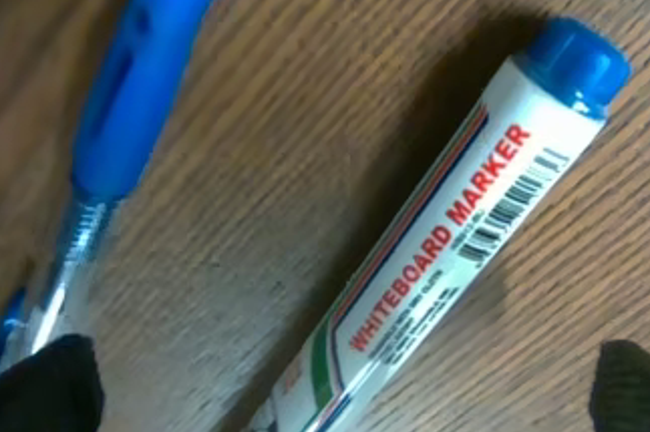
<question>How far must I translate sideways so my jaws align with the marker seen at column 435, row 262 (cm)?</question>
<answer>Right: 1.3 centimeters.</answer>
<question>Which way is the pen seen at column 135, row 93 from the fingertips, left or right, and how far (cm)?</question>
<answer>Left: 3.1 centimeters.</answer>
